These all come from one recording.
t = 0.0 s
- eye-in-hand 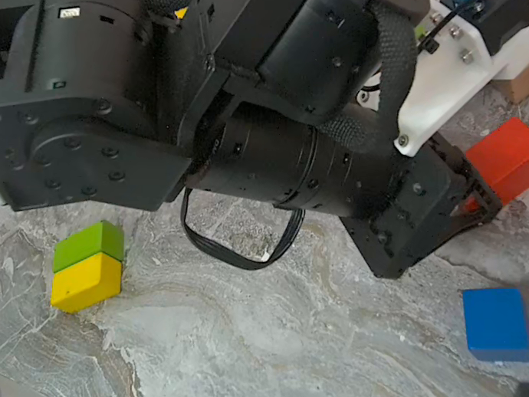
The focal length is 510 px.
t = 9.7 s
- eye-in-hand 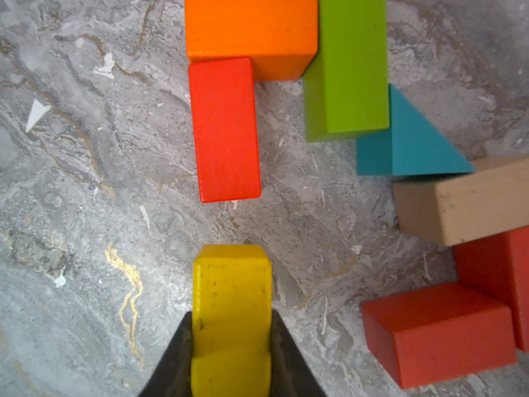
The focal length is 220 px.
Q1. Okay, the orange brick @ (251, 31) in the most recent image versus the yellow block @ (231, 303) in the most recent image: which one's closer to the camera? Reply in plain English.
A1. The yellow block is closer to the camera.

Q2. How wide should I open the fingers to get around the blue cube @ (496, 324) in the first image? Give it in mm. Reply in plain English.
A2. Best guess: 31 millimetres.

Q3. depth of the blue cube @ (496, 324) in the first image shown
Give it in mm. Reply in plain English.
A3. 277 millimetres, roughly.

